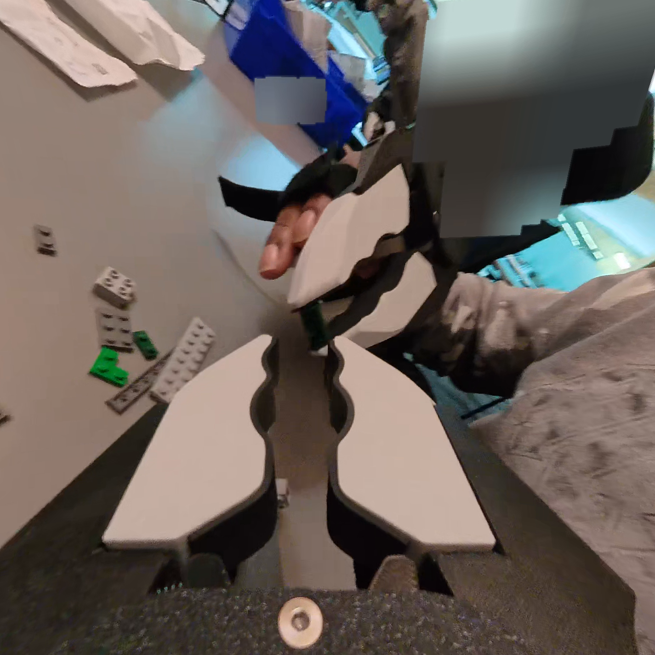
3D dist point (49, 542) to point (568, 373) (mm) = 352
depth reading for point (14, 213) (mm) = 189
nearer item, point (61, 382) vs point (192, 179) = point (61, 382)
depth reading for point (49, 542) (mm) = 55
point (368, 295) distance to camera (mm) = 183
farther from viewpoint point (568, 373) vs point (393, 431) = point (568, 373)
point (393, 431) → point (368, 295) length (mm) = 105
dist point (61, 382) to point (192, 179) (mm) = 246
